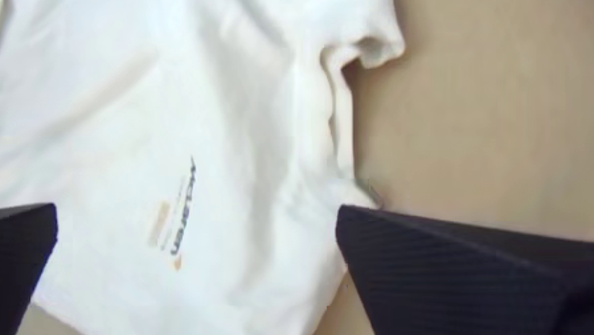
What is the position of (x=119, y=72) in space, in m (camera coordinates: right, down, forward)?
(-0.159, -0.085, 0.381)

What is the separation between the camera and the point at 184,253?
13.37 inches

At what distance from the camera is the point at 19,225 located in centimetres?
7.7

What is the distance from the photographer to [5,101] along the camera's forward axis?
1.318 feet

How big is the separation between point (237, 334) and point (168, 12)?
25.8cm

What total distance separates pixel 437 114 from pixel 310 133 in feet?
0.321

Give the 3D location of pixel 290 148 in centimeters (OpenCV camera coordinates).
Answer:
(-0.5, -1.3, 33.4)

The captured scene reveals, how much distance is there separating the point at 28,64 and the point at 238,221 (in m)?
0.289

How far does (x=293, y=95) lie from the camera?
1.100 ft

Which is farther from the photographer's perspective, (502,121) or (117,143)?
(117,143)

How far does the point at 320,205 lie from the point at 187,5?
7.27 inches

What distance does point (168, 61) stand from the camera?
0.363 meters

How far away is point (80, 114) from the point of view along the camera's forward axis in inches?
15.22

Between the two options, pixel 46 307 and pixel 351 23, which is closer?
pixel 351 23

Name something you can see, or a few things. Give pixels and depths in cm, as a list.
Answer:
- shirt (159, 64): 37.2 cm

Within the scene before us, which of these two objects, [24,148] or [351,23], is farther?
[24,148]

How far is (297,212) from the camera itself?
31.9cm

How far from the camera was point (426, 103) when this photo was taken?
0.333 metres
